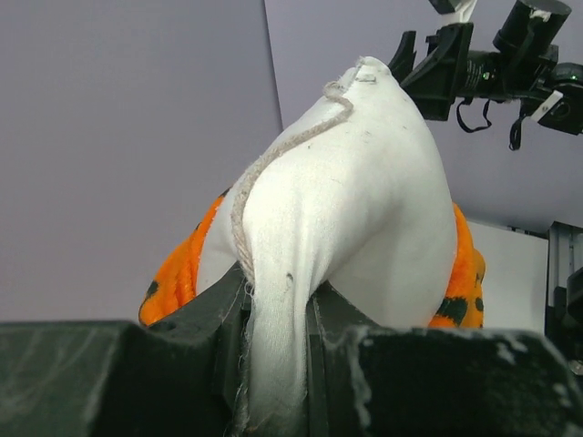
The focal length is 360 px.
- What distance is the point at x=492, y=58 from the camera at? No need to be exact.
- Approx. 43 cm
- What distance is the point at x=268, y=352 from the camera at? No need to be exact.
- Approx. 9 cm
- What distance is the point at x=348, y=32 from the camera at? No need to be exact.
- Approx. 79 cm
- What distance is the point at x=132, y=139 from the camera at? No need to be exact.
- Approx. 61 cm
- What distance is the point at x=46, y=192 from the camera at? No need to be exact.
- Approx. 50 cm
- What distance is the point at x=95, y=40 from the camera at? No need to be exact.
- Approx. 52 cm
